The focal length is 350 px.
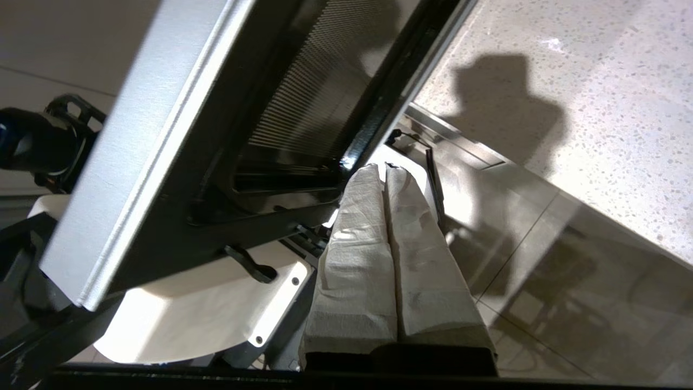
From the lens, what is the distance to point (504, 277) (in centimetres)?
106.9

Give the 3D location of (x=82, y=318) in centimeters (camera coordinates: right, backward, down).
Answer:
(-16.0, -21.0, 7.3)

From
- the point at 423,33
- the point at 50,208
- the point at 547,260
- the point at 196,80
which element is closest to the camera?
the point at 196,80

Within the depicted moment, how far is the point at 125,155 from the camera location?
0.175 meters

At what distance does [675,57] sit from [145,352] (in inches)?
19.05

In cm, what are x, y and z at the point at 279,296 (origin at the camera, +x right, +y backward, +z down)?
(-8.4, -43.6, 12.3)

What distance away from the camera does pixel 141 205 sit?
179 millimetres

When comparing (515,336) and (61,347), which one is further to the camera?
(515,336)

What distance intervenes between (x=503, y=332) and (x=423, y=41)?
1.029 meters

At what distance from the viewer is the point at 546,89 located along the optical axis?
324 mm

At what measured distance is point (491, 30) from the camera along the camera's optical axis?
334 mm

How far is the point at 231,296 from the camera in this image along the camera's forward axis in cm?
31.6

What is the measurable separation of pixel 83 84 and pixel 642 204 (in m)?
1.080

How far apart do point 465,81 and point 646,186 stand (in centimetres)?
18.7

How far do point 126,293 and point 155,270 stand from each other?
25mm

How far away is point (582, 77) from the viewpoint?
31.4 centimetres

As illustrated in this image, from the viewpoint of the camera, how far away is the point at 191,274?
26.5cm

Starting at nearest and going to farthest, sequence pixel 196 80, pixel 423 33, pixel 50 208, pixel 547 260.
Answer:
1. pixel 196 80
2. pixel 50 208
3. pixel 423 33
4. pixel 547 260

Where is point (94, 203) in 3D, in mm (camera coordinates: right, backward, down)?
(-136, -187, 3)

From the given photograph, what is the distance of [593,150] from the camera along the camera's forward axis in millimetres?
317

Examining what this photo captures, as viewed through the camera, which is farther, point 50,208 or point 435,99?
point 435,99

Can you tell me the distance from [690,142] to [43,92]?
1.102 metres
